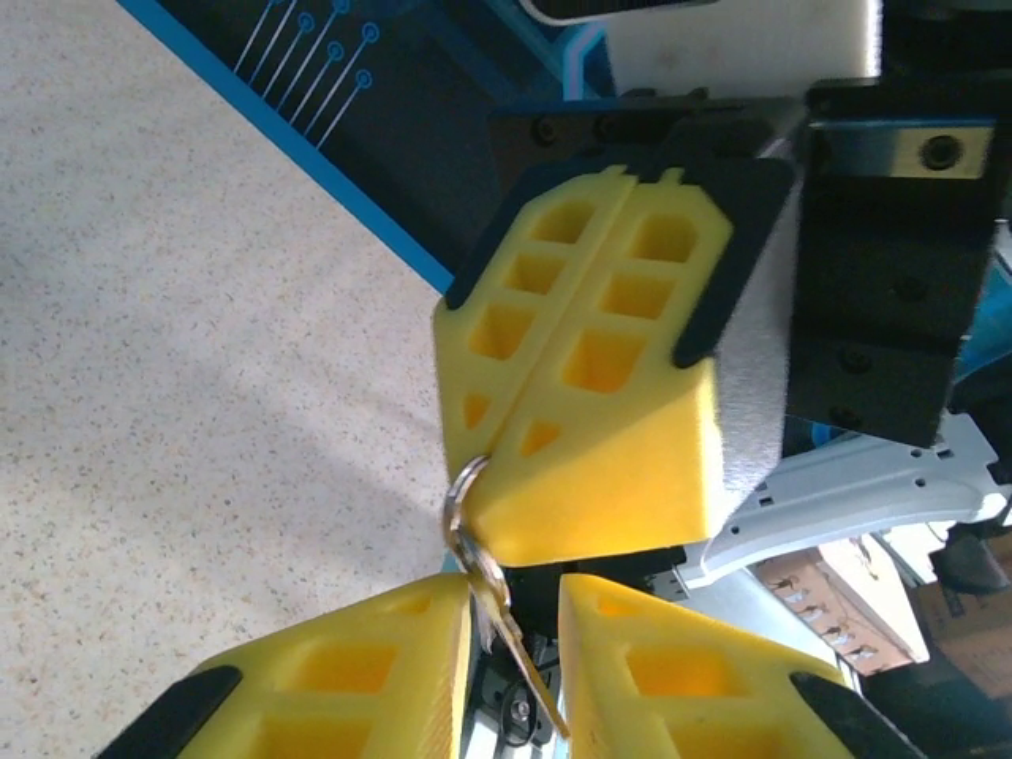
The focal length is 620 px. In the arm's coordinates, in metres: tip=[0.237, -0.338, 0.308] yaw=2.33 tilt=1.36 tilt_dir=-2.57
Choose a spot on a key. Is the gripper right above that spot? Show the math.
Key: pixel (486, 577)
Spot straight below the gripper: (514, 604)
Error right in the picture ≈ -0.008 m
Error up in the picture ≈ 0.000 m
Picture right, in the arm's axes = (cos(yaw), sin(yaw)) = (cos(2.33), sin(2.33)) = (-0.688, 0.725)
Picture up, in the arm's axes = (-sin(yaw), cos(yaw)) = (-0.725, -0.688)
Move = error right · picture right + error up · picture up = -0.008 · (-0.688, 0.725) + 0.000 · (-0.725, -0.688) = (0.006, -0.006) m
New position = tip + move = (0.237, -0.338) + (0.006, -0.006) = (0.243, -0.344) m
Distance to move = √(0.006² + (-0.006)²) = 0.008 m
Lined up (within 0.02 m)? 0.008 < 0.02, so yes
